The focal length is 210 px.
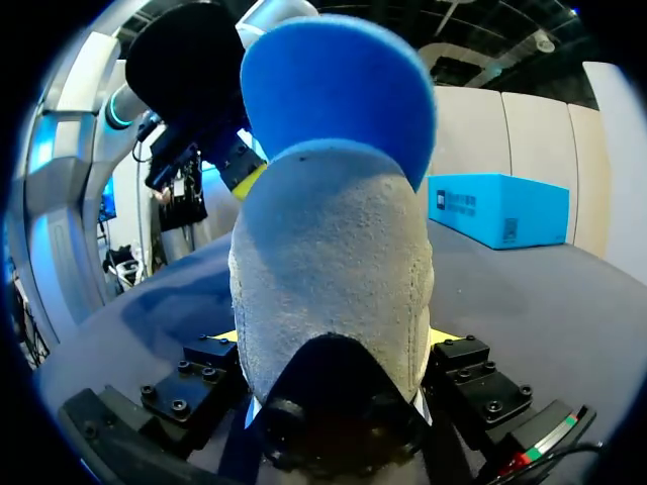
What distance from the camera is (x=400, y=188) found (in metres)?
0.064

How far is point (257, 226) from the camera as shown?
2.48 inches

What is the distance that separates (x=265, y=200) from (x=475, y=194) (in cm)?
45.0

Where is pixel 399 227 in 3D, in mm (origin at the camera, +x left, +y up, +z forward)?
(-19, 6, 63)

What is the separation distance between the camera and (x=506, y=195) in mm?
287

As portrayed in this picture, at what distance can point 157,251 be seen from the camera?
7.084 feet

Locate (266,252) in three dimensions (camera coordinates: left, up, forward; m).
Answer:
(0.021, -0.001, 0.062)

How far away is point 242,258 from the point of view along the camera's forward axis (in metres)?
0.064

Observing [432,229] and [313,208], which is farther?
[432,229]

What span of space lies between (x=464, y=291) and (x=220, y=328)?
9.93 inches

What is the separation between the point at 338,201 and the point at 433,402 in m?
0.088

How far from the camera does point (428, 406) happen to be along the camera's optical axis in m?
0.066

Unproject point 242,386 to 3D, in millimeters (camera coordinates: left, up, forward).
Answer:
(41, -60, 71)

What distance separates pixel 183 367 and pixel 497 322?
8.72 inches

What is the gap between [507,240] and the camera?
31.1 centimetres

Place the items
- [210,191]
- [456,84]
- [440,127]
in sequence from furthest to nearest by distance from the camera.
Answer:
[456,84]
[210,191]
[440,127]

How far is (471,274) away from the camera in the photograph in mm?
241

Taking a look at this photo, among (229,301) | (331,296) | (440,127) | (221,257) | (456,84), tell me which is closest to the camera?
(331,296)

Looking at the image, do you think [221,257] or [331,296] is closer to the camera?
[331,296]

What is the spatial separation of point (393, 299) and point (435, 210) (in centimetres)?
61.9

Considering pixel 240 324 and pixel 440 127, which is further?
pixel 440 127

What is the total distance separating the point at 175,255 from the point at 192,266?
4.158 feet

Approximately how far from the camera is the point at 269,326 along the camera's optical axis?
5.9 centimetres
